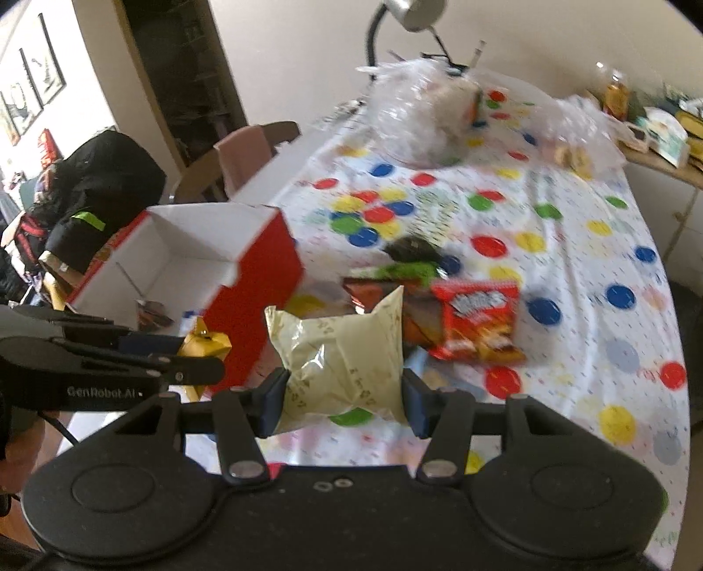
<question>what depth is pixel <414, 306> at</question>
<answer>about 14.4 inches</answer>
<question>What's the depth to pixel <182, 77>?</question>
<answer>about 88.9 inches</answer>
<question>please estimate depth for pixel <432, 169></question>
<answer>about 21.5 inches</answer>
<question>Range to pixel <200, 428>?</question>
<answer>about 3.3 inches</answer>
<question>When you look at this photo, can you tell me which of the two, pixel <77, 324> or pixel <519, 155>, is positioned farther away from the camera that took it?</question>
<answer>pixel <519, 155></answer>
